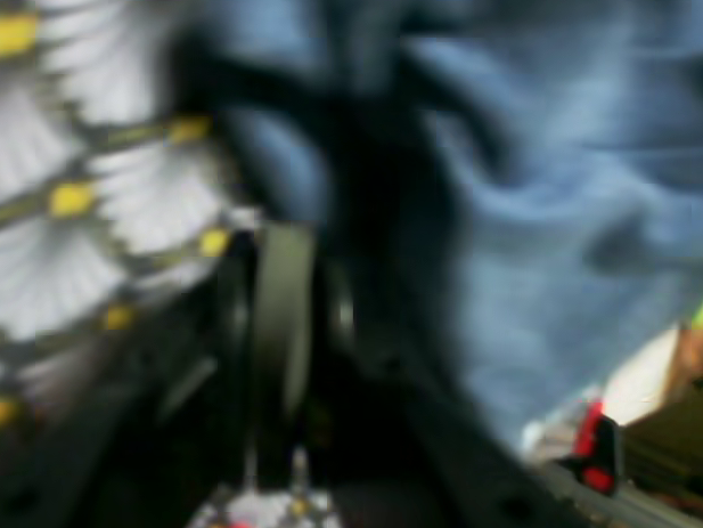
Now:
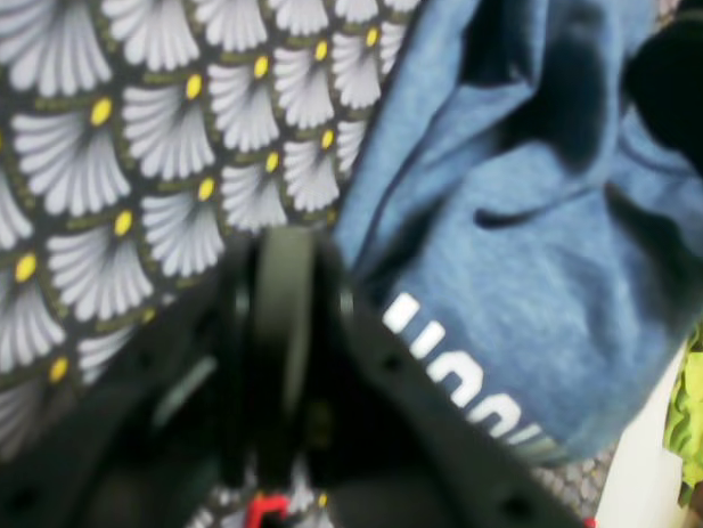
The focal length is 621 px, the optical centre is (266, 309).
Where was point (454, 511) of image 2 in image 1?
on the gripper
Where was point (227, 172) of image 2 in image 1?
[100, 162]
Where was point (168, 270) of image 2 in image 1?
[17, 337]
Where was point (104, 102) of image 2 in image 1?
out of view
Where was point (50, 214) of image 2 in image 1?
out of view
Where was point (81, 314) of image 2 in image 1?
out of view
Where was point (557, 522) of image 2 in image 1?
on the gripper
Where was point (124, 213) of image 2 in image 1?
out of view
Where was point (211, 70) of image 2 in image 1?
out of view
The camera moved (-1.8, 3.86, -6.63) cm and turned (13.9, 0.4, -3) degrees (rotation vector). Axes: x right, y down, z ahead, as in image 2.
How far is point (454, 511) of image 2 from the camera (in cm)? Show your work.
Match in image 1: it moves with the camera, so can't triangulate
Estimated depth ≈ 6.4 cm
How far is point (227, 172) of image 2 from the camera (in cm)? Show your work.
Match in image 1: (100, 162)
Lens distortion: small
Corrected for the turn = (100, 162) rotated by (-13.9, -0.4, 3) degrees = (104, 307)
Parallax in y = 307 - 172 = 135 px
Pixels from centre = 307 - 309 = -2 px
Depth = (focal length · move down - pixels from centre · move ahead) / parallax = (621 · 3.86 - (-2) · (-6.63)) / 135 = (2397.06 - 13.26) / 135 = 2383.8 / 135 = 17.7 cm
